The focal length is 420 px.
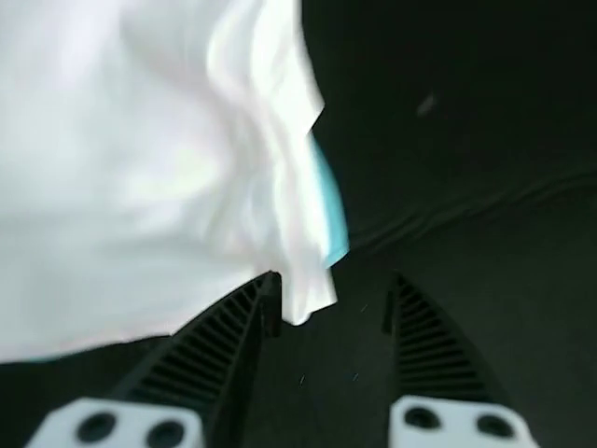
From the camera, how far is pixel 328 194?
26.3cm

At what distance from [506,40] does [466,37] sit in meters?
0.029

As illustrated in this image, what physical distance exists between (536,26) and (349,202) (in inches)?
7.17

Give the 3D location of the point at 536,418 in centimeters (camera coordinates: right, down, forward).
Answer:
(15.6, 13.0, 27.3)

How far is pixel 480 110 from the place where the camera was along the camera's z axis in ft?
0.924

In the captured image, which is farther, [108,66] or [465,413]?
[108,66]

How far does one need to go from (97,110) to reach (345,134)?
14.5 cm

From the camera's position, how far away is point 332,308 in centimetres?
25.9

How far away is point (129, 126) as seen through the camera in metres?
0.237

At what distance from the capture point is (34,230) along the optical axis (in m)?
0.225

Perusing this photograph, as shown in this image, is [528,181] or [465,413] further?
[528,181]

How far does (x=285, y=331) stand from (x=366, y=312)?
5.1 cm

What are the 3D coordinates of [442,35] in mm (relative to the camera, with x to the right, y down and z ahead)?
(98, -120, 280)

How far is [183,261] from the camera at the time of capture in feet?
0.770

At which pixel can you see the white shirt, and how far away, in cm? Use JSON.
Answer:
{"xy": [139, 139], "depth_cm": 23.7}

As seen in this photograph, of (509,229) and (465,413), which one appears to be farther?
(509,229)

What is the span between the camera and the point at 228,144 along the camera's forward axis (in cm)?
24.0

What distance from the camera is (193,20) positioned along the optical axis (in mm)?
245
